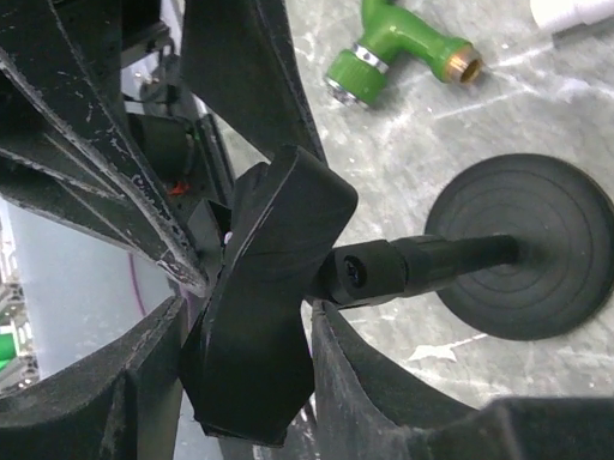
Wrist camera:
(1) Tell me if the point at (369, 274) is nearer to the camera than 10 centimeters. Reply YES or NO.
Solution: NO.
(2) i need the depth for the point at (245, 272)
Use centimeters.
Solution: The estimated depth of the point at (245, 272) from the camera is 13.4 centimeters.
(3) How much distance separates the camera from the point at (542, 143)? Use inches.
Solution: Looking through the camera, the point at (542, 143) is about 12.3 inches away.
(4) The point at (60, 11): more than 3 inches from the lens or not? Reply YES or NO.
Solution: YES.
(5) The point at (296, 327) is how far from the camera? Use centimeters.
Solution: Measured from the camera, the point at (296, 327) is 13.9 centimeters away.
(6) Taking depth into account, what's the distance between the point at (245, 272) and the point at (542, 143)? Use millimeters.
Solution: The actual distance between the point at (245, 272) and the point at (542, 143) is close to 242 millimeters.
